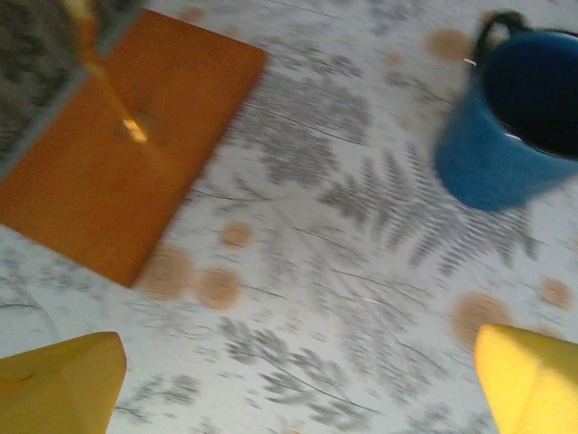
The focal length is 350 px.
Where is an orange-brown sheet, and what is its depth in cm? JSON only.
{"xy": [117, 145], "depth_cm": 26.3}
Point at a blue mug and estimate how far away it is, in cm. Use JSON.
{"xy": [519, 117], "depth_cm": 24.7}
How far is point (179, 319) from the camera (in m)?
0.232
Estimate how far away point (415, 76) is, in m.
0.300
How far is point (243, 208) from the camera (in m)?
0.259
